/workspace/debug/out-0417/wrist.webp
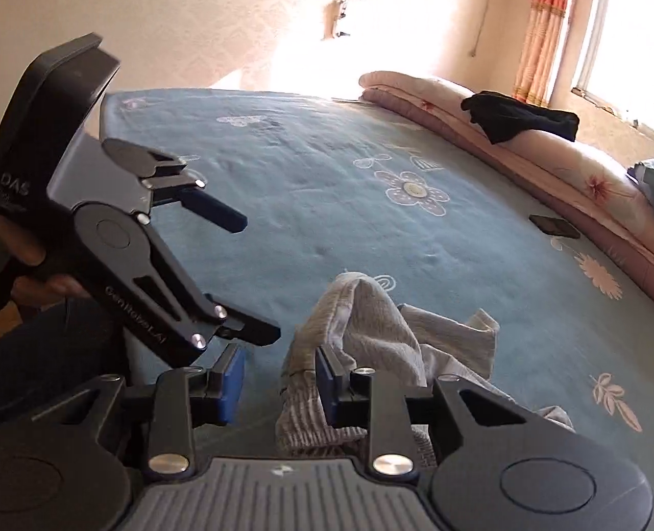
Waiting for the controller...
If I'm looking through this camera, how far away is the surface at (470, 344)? approximately 14.8 in
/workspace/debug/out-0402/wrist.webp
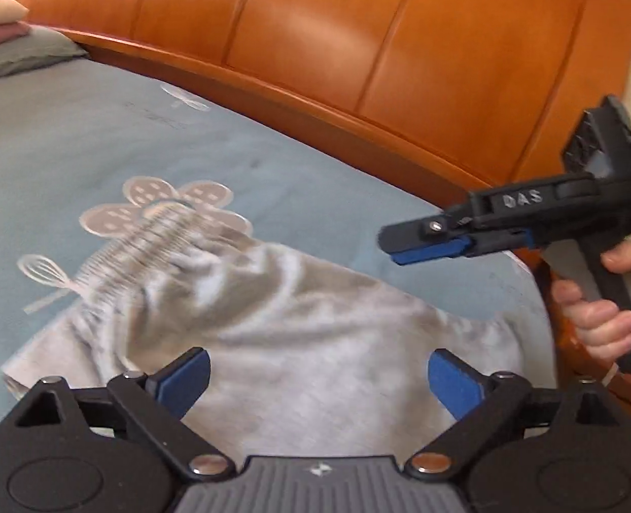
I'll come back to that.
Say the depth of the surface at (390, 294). approximately 9.4 in
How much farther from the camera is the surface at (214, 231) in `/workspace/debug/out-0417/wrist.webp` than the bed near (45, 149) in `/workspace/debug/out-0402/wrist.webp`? 7.0 in
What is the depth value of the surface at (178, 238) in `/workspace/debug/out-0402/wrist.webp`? approximately 8.5 in
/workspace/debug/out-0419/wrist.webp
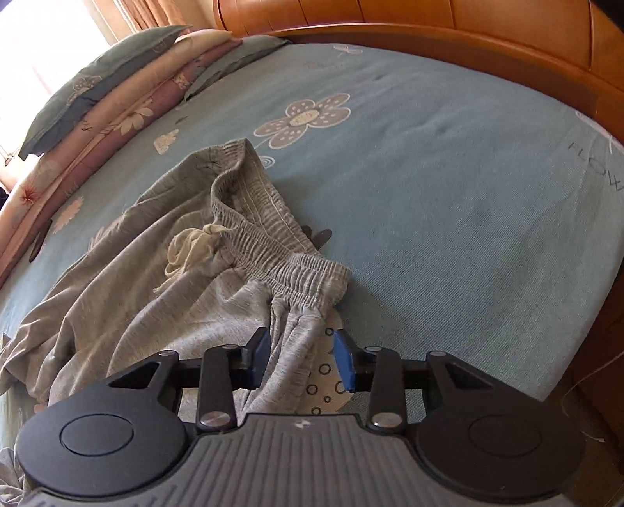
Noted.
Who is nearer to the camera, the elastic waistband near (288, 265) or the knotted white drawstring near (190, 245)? the elastic waistband
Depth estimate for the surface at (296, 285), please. approximately 8.3 in
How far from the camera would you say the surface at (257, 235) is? approximately 9.6 in
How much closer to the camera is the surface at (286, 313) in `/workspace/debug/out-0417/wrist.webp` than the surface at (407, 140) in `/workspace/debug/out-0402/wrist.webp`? 5.0 in
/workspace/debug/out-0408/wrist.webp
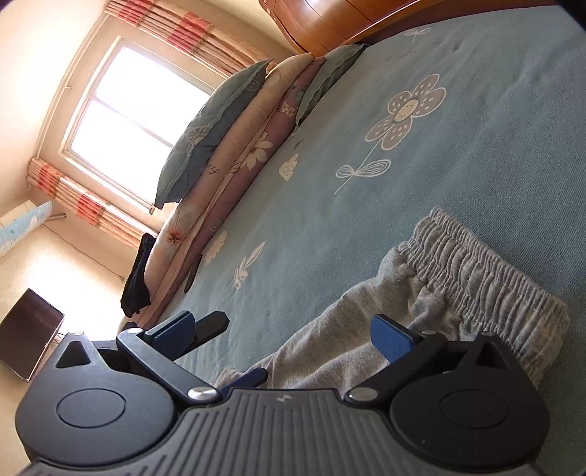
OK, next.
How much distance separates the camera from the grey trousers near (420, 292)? approximately 5.4 in
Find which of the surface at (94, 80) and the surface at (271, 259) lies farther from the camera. the surface at (94, 80)
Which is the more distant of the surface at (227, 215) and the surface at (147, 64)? the surface at (147, 64)
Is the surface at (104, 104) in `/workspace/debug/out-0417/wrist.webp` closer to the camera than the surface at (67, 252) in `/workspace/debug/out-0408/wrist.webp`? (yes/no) yes
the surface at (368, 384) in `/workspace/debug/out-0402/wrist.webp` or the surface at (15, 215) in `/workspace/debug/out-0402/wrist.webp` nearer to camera the surface at (368, 384) in `/workspace/debug/out-0402/wrist.webp`
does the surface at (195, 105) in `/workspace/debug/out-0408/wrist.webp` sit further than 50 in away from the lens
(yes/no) yes
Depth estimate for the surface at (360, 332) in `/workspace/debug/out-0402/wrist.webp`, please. approximately 8.2 in
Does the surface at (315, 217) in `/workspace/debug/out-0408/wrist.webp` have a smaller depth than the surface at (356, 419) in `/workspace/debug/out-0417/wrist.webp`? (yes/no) no
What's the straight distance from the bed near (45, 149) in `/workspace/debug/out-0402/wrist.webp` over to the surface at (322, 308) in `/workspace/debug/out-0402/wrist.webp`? approximately 13.2 in
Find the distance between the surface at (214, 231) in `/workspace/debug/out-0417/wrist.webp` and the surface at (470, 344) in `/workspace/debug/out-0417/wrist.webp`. approximately 13.7 in
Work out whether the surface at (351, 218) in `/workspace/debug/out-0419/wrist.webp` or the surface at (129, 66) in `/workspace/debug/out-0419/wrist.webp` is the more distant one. the surface at (129, 66) in `/workspace/debug/out-0419/wrist.webp`
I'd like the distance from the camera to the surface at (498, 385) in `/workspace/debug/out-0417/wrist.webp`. approximately 15.3 in
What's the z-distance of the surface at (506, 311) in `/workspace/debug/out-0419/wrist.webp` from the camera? approximately 6.5 in
